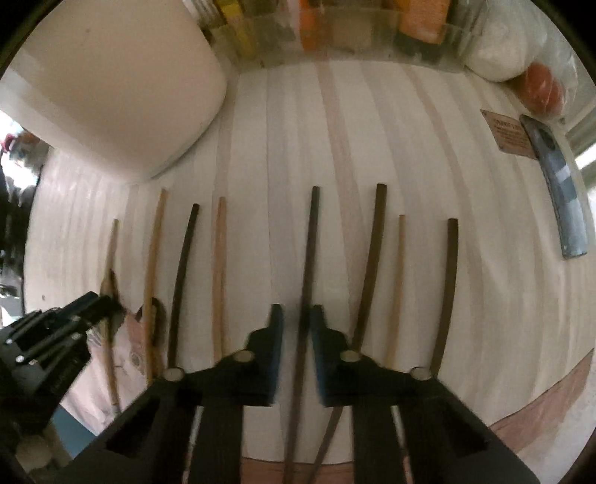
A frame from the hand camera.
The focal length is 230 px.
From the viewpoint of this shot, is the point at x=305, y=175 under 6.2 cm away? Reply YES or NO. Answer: NO
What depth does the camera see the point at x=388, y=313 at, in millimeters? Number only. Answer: 119
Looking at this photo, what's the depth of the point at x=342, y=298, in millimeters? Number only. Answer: 123
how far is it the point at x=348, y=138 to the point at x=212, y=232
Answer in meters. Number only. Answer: 0.105
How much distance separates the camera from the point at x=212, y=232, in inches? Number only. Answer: 5.4
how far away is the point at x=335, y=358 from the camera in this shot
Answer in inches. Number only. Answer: 2.9
